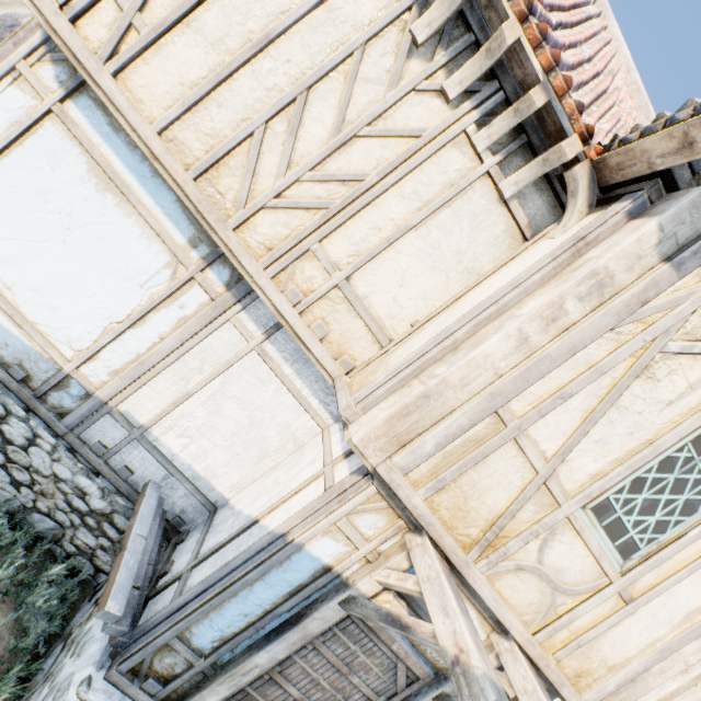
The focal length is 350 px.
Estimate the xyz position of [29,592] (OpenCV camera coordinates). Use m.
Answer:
(-3.40, 2.56, 3.71)

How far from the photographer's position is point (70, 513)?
4117 millimetres

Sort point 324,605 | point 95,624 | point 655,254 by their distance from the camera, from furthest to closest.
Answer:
1. point 95,624
2. point 324,605
3. point 655,254

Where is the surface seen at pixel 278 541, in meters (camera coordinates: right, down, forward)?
(-0.62, 1.65, 3.03)

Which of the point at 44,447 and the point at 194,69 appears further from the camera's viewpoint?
the point at 44,447

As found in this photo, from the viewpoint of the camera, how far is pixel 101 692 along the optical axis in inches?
115

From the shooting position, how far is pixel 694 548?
10.2ft

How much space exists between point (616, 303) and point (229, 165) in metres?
3.33

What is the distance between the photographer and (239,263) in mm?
3393

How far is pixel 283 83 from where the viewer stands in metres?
3.05

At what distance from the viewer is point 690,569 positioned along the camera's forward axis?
311 cm

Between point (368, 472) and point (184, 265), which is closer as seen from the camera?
point (368, 472)

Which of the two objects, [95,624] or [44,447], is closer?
[95,624]

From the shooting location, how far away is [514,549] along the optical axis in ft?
9.46

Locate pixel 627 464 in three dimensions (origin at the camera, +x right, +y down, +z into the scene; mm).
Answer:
(2215, 917, 2807)

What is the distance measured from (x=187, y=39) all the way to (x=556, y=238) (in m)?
3.55

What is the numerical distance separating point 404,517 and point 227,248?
9.56 feet

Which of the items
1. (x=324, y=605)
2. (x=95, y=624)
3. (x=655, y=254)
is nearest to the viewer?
(x=655, y=254)

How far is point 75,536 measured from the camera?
165 inches

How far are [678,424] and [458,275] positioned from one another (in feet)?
7.15

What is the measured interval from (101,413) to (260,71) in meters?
3.93

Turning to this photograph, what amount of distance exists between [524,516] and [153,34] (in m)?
4.96

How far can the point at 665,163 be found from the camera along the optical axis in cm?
245
